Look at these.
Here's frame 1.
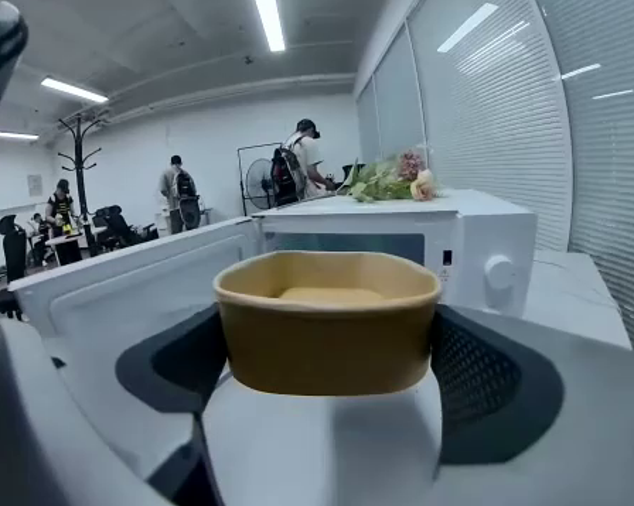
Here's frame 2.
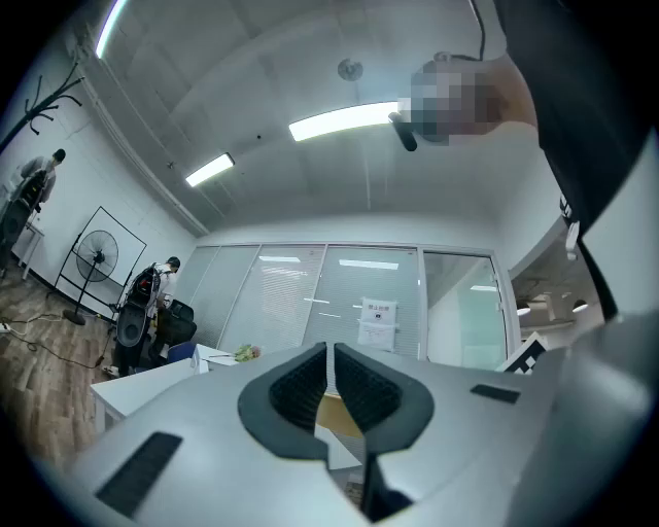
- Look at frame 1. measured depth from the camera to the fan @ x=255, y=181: 12.3 feet.
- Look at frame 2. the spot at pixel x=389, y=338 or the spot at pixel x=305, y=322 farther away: The spot at pixel x=305, y=322.
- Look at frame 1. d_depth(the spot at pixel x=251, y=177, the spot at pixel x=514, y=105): 10.2 feet.
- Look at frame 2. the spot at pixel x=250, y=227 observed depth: 9.3 feet.
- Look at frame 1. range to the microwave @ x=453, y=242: 0.9 feet.
